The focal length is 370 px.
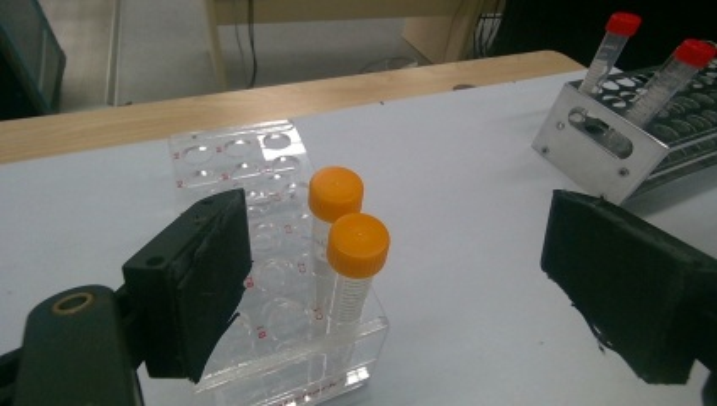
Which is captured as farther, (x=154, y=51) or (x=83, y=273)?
(x=154, y=51)

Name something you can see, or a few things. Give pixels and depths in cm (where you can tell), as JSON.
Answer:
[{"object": "orange-capped tubes", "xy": [357, 246], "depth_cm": 12.0}, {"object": "clear acrylic rack", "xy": [229, 159]}]

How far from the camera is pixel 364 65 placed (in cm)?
198.8

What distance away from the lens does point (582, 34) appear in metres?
1.14

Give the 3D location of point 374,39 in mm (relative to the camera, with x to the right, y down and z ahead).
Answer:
(100, -1001, 2246)

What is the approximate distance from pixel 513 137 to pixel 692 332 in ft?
1.17

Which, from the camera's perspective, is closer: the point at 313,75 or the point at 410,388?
the point at 410,388

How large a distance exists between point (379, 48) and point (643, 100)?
6.723 feet

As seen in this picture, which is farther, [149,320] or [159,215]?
[159,215]

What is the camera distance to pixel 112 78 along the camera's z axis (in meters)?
1.64

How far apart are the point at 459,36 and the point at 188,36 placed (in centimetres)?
145.0

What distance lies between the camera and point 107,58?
5.784 ft

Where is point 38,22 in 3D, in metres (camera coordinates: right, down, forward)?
(-1.187, -0.668, 1.355)

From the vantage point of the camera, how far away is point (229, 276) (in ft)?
0.27

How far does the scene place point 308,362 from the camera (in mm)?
154

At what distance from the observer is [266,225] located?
0.19 meters

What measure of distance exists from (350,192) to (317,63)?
77.19 inches

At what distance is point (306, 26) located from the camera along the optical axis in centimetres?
227.7
